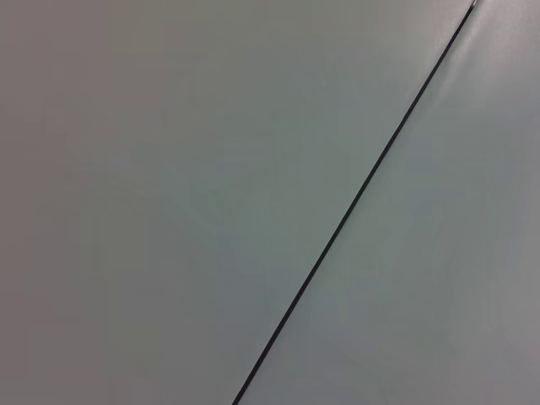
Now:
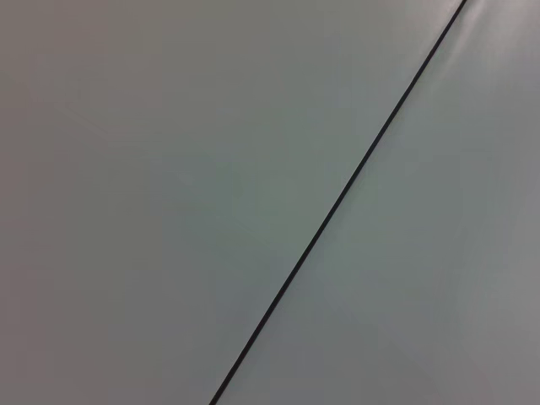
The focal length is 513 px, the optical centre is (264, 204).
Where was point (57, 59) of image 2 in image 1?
[81, 116]
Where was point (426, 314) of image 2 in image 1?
[416, 339]
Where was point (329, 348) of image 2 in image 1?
[327, 373]
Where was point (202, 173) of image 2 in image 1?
[210, 215]
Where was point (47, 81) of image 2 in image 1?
[72, 136]
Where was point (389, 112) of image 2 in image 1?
[378, 154]
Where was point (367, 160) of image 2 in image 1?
[359, 199]
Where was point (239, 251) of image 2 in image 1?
[244, 285]
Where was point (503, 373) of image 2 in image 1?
[488, 393]
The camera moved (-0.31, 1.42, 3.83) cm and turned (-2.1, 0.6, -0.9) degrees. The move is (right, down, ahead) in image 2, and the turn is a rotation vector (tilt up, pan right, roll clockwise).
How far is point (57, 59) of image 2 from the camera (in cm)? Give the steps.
Same point in image 1: (81, 116)
Lens distortion: small
With the camera's turn undone = (81, 116) rotated by (2.1, -0.6, 0.9) degrees = (75, 93)
Parallax in y = 93 − 59 = 34 px
Pixels from centre = 93 − 204 = -111 px
Depth = (focal length × move down − pixels from centre × move ahead) / parallax = (513 × 1.42 − (-111) × 3.83) / 34 = (728.46 − (-425.13)) / 34 = 1153.59 / 34 = 33.9 cm
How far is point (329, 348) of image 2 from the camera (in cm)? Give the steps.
Same point in image 1: (327, 373)
Lens distortion: small
With the camera's turn undone = (327, 373) rotated by (2.1, -0.6, 0.9) degrees = (318, 353)
Parallax in x = 318 − 329 = -11 px
Pixels from centre = 318 − 264 = 54 px
Depth = (focal length × move right − pixels from centre × move ahead) / parallax = (513 × (-0.31) − 54 × 3.83) / (-11) = (-159.03 − 206.82) / (-11) = -365.85 / (-11) = 33.3 cm
